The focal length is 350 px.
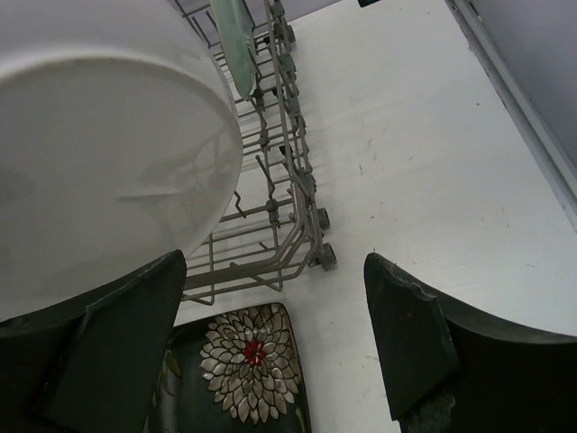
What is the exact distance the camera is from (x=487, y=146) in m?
0.419

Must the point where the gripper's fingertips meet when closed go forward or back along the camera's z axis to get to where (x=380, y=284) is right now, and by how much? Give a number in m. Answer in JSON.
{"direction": "back", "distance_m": 0.025}

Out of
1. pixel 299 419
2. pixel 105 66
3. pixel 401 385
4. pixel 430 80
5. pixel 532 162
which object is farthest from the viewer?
pixel 430 80

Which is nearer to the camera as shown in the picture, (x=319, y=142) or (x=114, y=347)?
(x=114, y=347)

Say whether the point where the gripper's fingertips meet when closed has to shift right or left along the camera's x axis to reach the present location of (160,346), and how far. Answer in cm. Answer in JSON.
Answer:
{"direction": "left", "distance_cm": 3.8}

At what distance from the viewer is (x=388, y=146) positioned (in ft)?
1.514

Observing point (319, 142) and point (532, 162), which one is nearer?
point (532, 162)

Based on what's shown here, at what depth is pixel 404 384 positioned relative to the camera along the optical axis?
0.323 feet

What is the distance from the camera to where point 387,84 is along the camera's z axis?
49.8 cm

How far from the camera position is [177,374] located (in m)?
0.425

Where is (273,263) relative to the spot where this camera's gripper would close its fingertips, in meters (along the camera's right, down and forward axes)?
(-0.006, 0.017, 0.135)

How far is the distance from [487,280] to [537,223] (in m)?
0.082

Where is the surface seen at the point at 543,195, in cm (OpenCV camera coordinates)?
(27.6, -2.9, 37.9)

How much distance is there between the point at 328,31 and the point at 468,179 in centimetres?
34.2

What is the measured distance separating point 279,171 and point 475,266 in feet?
0.873

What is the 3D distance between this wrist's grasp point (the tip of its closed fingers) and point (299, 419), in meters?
0.280

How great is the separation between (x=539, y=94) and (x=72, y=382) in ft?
1.775

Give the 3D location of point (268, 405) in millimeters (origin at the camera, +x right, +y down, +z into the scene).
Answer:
(-22, 198, 379)

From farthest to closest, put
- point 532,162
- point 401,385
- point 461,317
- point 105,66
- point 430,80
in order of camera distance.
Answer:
point 430,80, point 532,162, point 105,66, point 401,385, point 461,317

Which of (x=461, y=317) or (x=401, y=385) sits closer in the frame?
(x=461, y=317)

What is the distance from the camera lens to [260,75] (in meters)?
0.476

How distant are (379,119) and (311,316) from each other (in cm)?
27.7

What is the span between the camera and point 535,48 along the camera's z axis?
1.379 feet

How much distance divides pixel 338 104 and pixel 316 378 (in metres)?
0.368

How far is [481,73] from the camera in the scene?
457 mm

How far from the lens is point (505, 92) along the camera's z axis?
44.4 cm

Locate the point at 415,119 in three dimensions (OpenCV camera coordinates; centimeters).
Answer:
(16.6, -13.5, 46.3)
